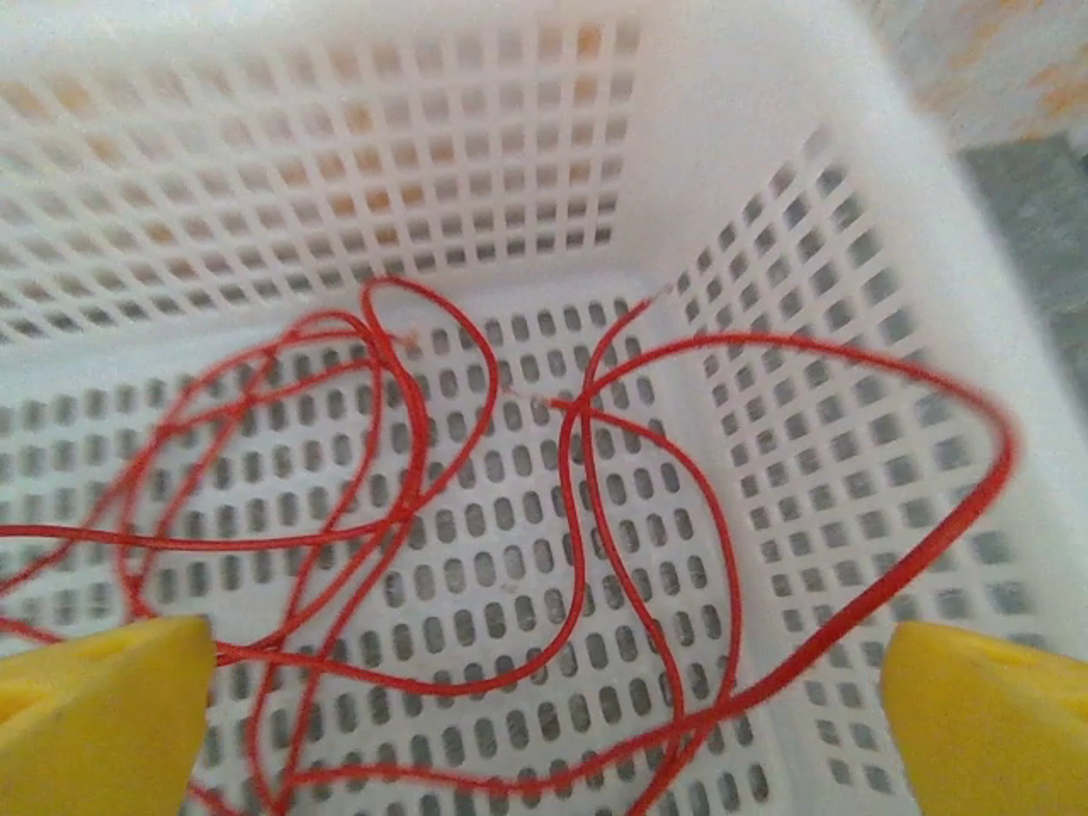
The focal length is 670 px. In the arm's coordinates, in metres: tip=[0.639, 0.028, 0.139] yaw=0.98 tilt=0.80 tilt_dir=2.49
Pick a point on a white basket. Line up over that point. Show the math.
White basket: pixel (549, 160)
Spot straight below the gripper: (531, 645)
Error right in the image: about 0.003 m
Error up in the image: about 0.142 m
Image right, in the arm's axes = (cos(yaw), sin(yaw)) = (cos(0.98), sin(0.98)) = (0.557, 0.830)
Image up, in the arm's axes = (-sin(yaw), cos(yaw)) = (-0.830, 0.557)
Move = error right * image right + error up * image up = 0.003 * (0.557, 0.830) + 0.142 * (-0.830, 0.557) = (-0.116, 0.082) m
Goal = tip + move = (0.639, 0.028) + (-0.116, 0.082) = (0.523, 0.110) m
Distance to move = sqrt((-0.116)^2 + 0.082^2) = 0.142 m
Lined up to begin with (within 0.02 m)? 0.142 >= 0.02, so no
